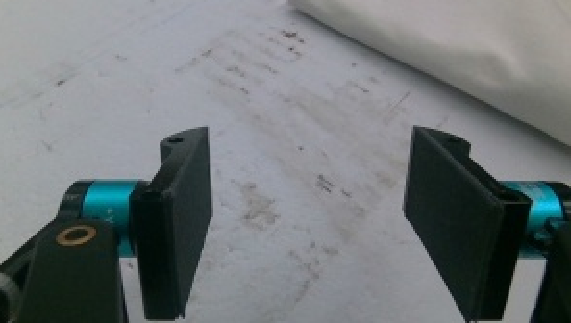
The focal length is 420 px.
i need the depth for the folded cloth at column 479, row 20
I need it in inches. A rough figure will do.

9

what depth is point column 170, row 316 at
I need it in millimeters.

81

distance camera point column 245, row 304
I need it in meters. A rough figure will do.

0.14

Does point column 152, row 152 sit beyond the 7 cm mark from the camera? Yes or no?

yes

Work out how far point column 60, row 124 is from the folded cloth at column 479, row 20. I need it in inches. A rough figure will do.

9

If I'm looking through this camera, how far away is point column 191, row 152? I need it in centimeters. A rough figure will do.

9

